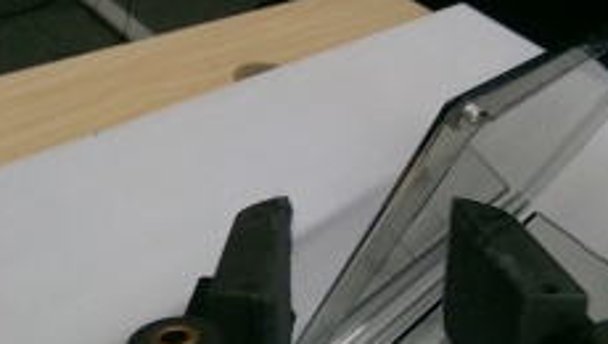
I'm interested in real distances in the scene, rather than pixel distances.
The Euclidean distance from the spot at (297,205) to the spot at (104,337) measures 11.9cm.
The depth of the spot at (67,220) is 26.2cm.
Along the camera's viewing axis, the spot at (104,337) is 22.2cm out.
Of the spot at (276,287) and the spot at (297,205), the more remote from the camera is the spot at (297,205).
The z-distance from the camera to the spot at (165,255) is 25.9cm.
